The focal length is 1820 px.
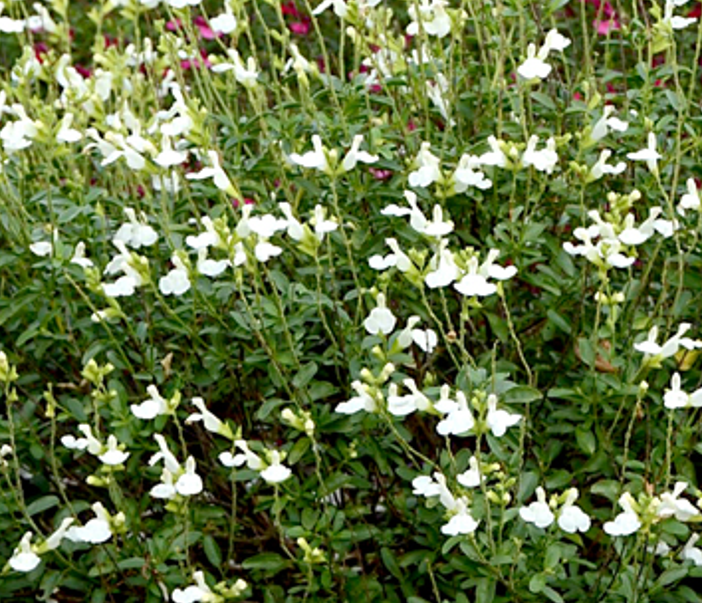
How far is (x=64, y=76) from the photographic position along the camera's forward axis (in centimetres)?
323

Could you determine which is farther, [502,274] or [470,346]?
[470,346]

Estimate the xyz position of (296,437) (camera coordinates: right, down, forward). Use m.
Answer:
(-0.09, 0.23, 3.03)

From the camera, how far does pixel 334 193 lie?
2831 millimetres

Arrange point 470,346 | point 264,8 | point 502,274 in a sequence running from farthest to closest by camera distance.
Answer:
point 264,8 > point 470,346 > point 502,274

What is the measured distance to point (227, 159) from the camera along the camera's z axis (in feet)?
10.7

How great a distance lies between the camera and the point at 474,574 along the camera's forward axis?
9.54 feet

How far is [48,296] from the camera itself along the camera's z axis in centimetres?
315

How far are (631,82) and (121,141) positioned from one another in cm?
119

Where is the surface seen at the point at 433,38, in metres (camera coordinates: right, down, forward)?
(0.15, -0.48, 3.31)

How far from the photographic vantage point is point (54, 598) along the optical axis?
3.27 m

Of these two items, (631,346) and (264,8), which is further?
(264,8)

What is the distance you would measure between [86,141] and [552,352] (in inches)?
36.3

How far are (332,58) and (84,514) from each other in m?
2.12

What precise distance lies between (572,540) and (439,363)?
1.31 feet

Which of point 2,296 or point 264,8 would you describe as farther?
point 264,8

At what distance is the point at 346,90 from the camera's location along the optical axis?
3.19 metres

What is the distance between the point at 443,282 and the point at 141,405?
530mm

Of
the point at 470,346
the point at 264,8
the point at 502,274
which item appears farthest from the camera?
the point at 264,8

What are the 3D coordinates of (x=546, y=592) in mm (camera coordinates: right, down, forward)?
(294, 438, 2772)

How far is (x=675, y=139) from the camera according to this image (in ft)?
10.2

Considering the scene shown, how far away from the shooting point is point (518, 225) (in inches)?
119

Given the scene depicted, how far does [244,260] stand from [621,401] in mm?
679
